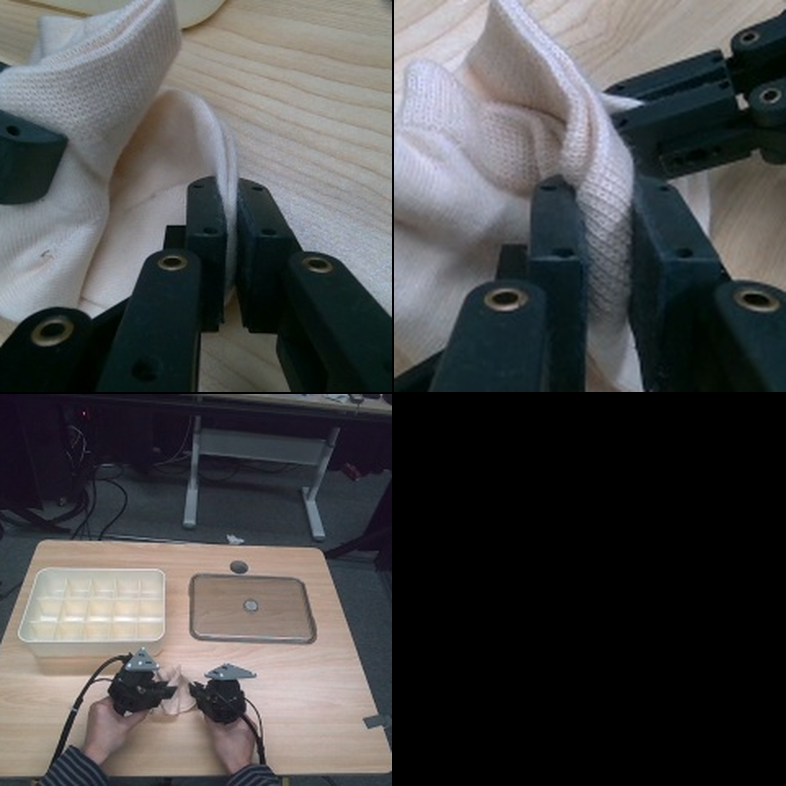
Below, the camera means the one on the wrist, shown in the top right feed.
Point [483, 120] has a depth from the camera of 9.5 centimeters.
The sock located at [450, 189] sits 8.2 centimeters from the camera.
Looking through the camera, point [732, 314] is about 6.3 centimeters away.
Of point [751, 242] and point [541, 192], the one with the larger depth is point [751, 242].
